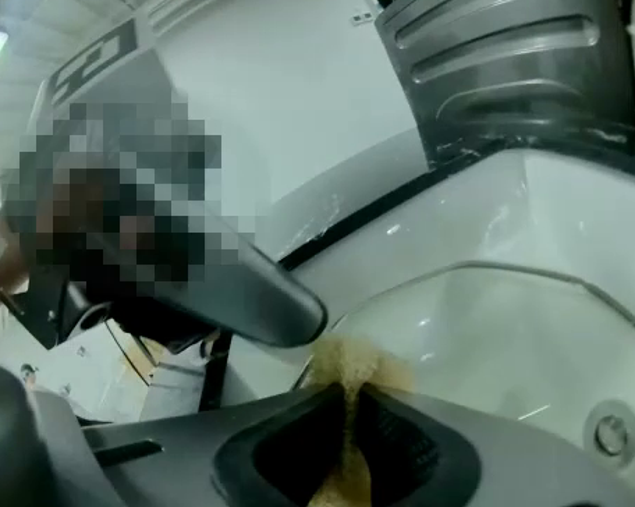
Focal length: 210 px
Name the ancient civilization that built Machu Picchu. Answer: The Inca
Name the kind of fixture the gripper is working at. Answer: A white sink or basin
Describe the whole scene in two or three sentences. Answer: A gripper with dark fingertips is holding something tan or yellowish near a glossy white basin with a round metal fitting in it. A grey robotic part reaches in from the left, partly hidden by a pixelated patch. A dark grey ridged panel stands behind the basin at the upper right.
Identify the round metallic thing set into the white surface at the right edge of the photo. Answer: It looks like a drain.
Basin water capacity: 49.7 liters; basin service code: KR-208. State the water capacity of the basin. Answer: The basin's water capacity is 49.7 liters.
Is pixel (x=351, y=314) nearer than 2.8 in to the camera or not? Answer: no
